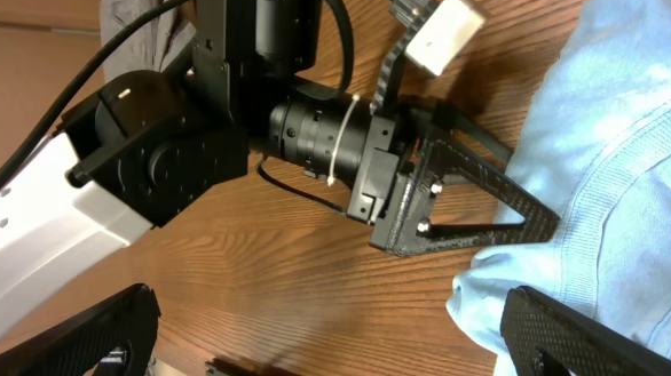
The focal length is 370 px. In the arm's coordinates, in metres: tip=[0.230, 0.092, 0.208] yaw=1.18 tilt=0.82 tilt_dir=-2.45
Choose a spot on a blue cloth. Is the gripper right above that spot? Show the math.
Blue cloth: at (609, 142)
Spot straight below the gripper: (502, 226)
Error right in the image ≈ 0.037 m
Error up in the image ≈ 0.042 m
Image right, in the arm's axes = (cos(yaw), sin(yaw)) = (cos(1.18), sin(1.18)) = (0.381, 0.925)
Image up, in the arm's axes = (-sin(yaw), cos(yaw)) = (-0.925, 0.381)
Move = error right × image right + error up × image up = 0.037 × (0.381, 0.925) + 0.042 × (-0.925, 0.381) = (-0.025, 0.050) m
New position = tip + move = (0.230, 0.092) + (-0.025, 0.050) = (0.205, 0.142) m
Distance to move = √((-0.025)² + 0.050²) = 0.056 m
Lined up (within 0.02 m)? 0.056 ≥ 0.02, so no
